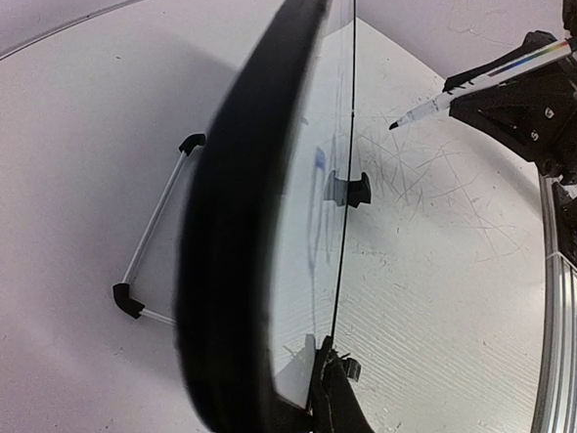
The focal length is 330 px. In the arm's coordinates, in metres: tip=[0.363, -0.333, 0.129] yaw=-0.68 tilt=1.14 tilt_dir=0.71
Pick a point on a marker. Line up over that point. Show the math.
Marker: at (559, 49)
Spot straight below the gripper: (233, 385)
Error right in the picture ≈ 0.127 m
Error up in the picture ≈ 0.142 m
Picture right, in the arm's axes = (cos(yaw), sin(yaw)) = (cos(-0.68), sin(-0.68)) = (0.778, -0.629)
Picture up, in the arm's axes = (-sin(yaw), cos(yaw)) = (0.629, 0.778)
Move = error right * picture right + error up * picture up = 0.127 * (0.778, -0.629) + 0.142 * (0.629, 0.778) = (0.188, 0.031) m
Goal = tip + move = (0.363, -0.333) + (0.188, 0.031) = (0.551, -0.302) m
Distance to move = sqrt(0.188^2 + 0.031^2) = 0.191 m
Lined up to begin with (within 0.02 m)? 0.191 >= 0.02, so no
